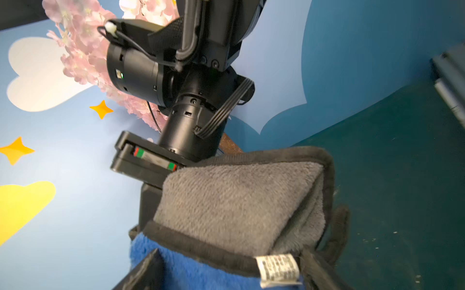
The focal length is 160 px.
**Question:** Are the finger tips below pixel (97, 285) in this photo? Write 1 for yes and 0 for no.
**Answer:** 0

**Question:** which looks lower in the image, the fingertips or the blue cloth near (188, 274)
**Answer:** the blue cloth near (188, 274)

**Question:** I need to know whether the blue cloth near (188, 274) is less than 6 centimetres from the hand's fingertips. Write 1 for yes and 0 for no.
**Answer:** 1

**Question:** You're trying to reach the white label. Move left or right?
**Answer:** right

